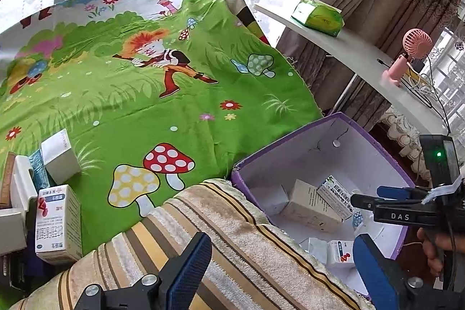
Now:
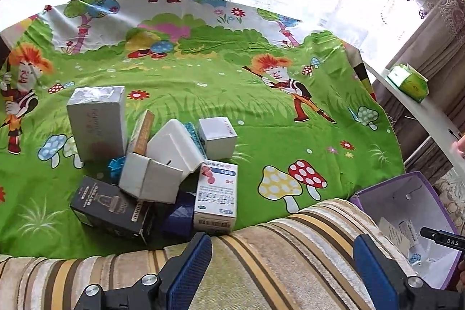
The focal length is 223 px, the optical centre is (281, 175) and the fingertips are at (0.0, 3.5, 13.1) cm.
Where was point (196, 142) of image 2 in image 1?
[41, 169]
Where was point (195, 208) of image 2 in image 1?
[35, 249]
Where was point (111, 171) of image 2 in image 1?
out of view
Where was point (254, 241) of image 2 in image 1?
[76, 277]
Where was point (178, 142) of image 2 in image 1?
[18, 180]
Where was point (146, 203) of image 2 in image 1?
[8, 255]
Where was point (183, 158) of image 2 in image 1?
[20, 198]
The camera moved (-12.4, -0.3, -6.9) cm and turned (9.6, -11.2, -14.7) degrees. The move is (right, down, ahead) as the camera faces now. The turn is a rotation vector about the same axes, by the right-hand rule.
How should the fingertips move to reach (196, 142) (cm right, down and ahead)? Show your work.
Match in image 1: (41, 169)
Lens distortion: too large to triangulate
Depth by eye ≈ 25.5 cm
Right of the camera ≈ -10.2 cm
Down from the camera ≈ -4.1 cm
From the fingertips = (right, down, depth) - fingertips = (-10.2, -4.1, 25.5) - (0.0, 3.5, 13.1) = (-10.2, -7.6, 12.4) cm
Is that point where the fingertips would close? no
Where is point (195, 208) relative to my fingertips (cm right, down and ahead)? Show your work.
Match in image 1: (35, 249)
Lens distortion: too large to triangulate
Depth by eye ≈ 19.1 cm
Right of the camera ≈ -7.8 cm
Down from the camera ≈ 3.0 cm
From the fingertips = (right, down, depth) - fingertips = (-7.8, 3.0, 19.1) - (0.0, 3.5, 13.1) = (-7.8, -0.5, 6.0) cm
Is that point where the fingertips would close? no
